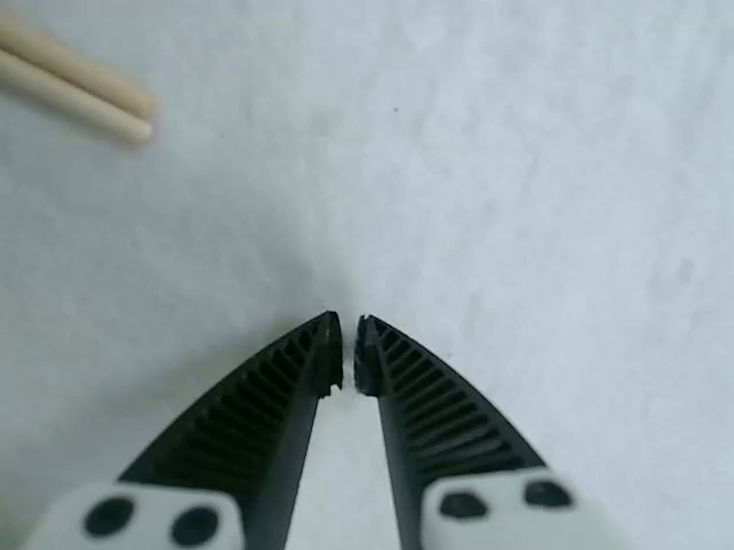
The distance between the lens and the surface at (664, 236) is 17.9 centimetres.
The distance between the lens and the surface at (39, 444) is 13.4 centimetres.
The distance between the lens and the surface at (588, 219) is 17.0 centimetres.
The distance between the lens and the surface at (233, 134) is 13.4 centimetres.
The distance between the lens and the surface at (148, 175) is 12.9 centimetres.
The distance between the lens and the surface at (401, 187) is 15.0 centimetres.
